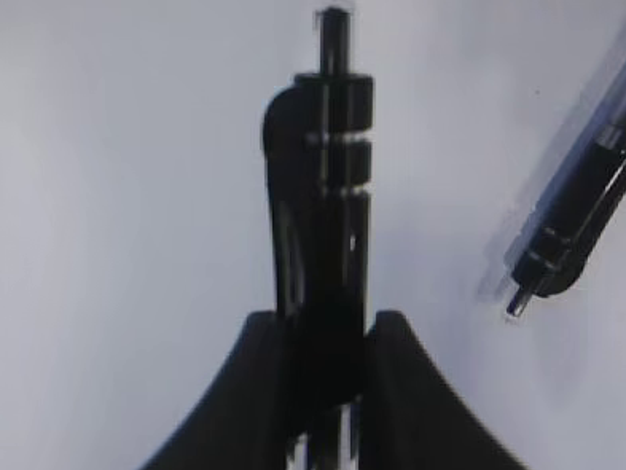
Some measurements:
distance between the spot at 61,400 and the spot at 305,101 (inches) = 6.1
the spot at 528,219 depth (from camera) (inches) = 8.4
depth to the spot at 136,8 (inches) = 7.5
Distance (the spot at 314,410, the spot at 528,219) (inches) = 4.7
